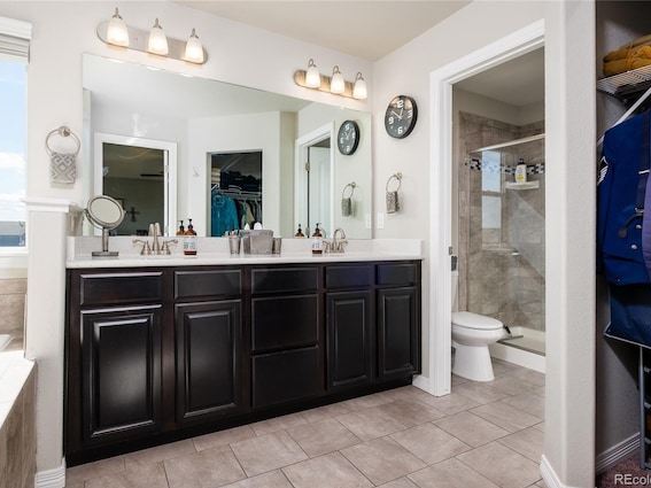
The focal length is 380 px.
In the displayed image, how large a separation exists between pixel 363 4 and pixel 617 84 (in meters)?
1.51

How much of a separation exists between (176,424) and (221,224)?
125cm

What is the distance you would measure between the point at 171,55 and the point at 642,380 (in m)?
3.04

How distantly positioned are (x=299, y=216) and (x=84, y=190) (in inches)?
54.6

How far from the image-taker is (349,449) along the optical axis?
75.0 inches

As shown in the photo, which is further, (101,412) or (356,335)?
(356,335)

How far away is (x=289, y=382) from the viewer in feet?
7.17

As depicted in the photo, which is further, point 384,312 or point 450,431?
point 384,312

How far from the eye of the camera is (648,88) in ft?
5.29

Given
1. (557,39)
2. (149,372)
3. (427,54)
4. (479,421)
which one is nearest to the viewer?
(557,39)

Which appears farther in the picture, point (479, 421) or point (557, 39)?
point (479, 421)

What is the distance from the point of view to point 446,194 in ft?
8.54

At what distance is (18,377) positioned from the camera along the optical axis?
4.51 feet

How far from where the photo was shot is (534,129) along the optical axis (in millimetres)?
3954

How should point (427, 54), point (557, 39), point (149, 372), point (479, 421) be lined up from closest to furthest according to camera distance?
point (557, 39)
point (149, 372)
point (479, 421)
point (427, 54)

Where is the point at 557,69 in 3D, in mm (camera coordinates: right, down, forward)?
(927, -697, 1516)

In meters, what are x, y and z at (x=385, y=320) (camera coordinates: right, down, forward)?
(0.40, 0.52, 2.54)

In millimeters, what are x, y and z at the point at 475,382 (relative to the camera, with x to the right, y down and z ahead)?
(1139, 1054, 2862)

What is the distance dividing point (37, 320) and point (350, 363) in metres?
1.67

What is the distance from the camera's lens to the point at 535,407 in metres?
2.43

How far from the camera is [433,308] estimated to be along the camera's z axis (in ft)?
8.75

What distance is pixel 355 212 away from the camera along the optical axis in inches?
122

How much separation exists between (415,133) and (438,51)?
22.1 inches
